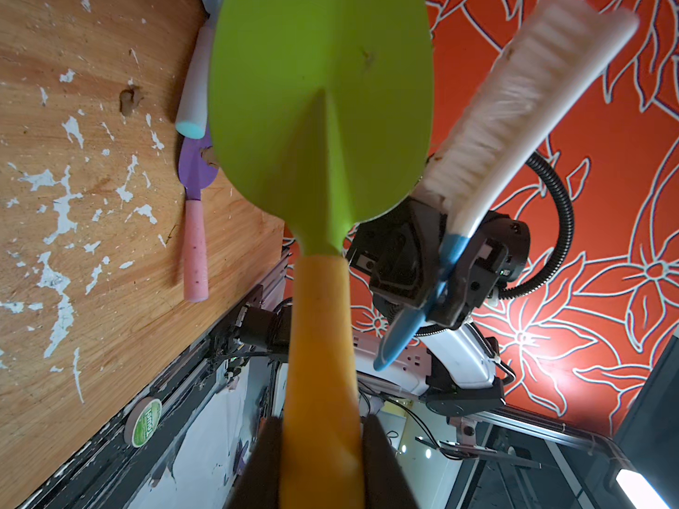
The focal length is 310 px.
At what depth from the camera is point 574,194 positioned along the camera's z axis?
71.9cm

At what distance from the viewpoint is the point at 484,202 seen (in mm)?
162

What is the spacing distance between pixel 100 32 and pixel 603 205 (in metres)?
0.892

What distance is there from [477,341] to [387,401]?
19.6 centimetres

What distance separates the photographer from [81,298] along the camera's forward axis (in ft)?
0.724

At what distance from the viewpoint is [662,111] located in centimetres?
66.0

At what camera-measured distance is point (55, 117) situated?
17.8 centimetres

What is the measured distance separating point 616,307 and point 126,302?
96.9cm

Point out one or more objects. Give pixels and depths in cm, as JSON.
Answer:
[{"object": "white brush", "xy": [518, 96], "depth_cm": 14.9}, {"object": "pink handle", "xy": [194, 246], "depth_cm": 32.3}]

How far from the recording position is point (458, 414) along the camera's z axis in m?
0.476

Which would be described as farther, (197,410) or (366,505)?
(197,410)

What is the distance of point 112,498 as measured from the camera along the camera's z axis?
301 mm

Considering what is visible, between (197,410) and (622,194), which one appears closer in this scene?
(197,410)

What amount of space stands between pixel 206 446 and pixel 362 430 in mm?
564

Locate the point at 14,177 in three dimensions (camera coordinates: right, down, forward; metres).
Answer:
(-0.183, -0.040, 0.162)

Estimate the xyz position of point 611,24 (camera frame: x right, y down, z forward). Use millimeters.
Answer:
(103, -82, 128)

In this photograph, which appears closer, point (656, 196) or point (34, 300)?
point (34, 300)

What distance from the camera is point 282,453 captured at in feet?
0.243
